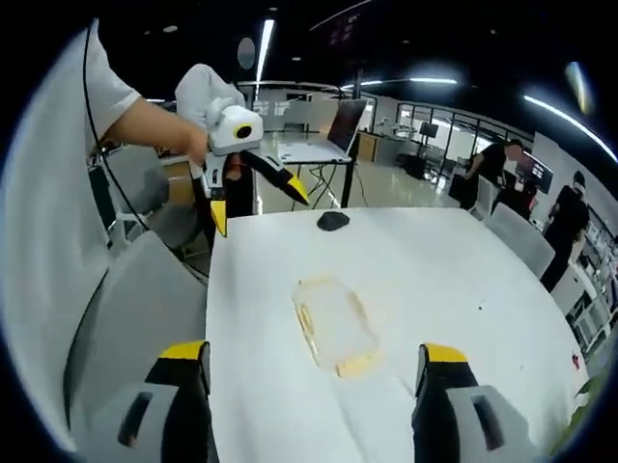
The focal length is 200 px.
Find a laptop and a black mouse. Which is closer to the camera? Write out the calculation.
Laptop: at (347, 125), depth ≈ 69.3 cm
Black mouse: at (333, 221), depth ≈ 57.9 cm
Comparison: 57.9 < 69.3
Answer: black mouse
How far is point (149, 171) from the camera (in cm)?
91.8
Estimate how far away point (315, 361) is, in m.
0.274
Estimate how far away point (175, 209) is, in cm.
102.9
